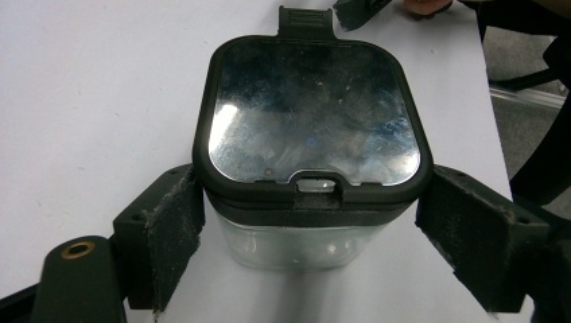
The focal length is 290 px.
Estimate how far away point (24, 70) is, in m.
0.218
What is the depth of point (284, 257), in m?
0.137
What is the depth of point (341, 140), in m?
0.088
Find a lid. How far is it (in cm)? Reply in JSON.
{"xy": [310, 116], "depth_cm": 8.1}
